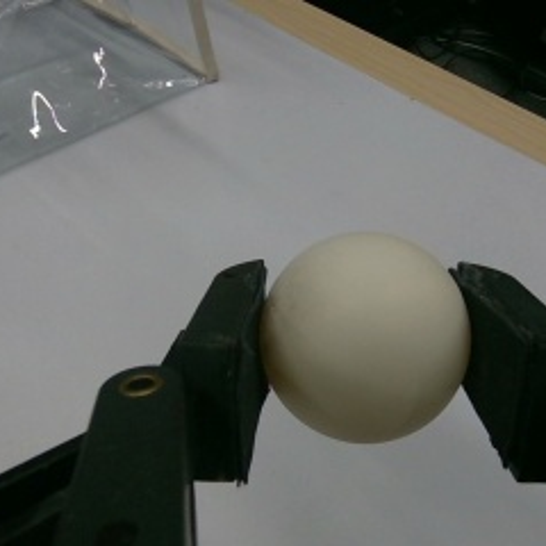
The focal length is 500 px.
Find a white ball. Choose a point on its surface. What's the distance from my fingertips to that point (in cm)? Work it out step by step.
Where the fingertips would meet: at (359, 301), depth: about 11.2 cm
White ball: at (365, 335), depth: about 8.0 cm
Forward = object depth - fingertip depth = 8.0 - 11.2 = -3.2 cm
Right of the fingertips: about -0.2 cm
Down from the fingertips: about 0.4 cm
Total distance = sqrt(forward^2 + right^2 + down^2) = sqrt((-3.2)^2 + (-0.2)^2 + 0.4^2) = 3.2 cm
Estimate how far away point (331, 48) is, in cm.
48.4
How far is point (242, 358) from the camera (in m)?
0.07
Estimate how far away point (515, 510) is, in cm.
20.8
